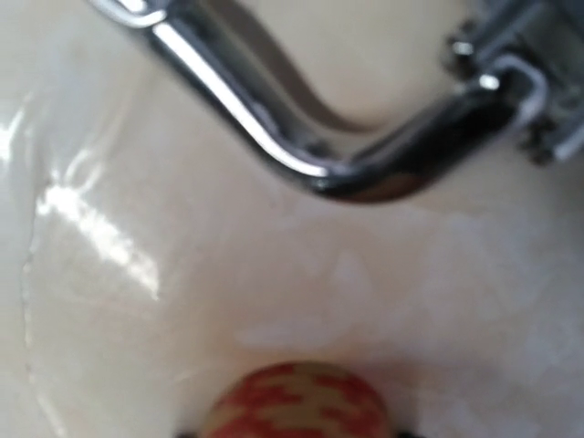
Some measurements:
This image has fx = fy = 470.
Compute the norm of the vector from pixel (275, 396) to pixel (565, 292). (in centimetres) Straight line: 6.0 centimetres.
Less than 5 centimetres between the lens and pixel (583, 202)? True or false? False.
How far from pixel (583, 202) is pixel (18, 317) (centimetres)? They're about 11.3 centimetres apart.
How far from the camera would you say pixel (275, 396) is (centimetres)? It's about 7.7 centimetres away.
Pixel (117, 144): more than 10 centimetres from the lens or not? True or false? False.
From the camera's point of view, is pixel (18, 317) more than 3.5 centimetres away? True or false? True.
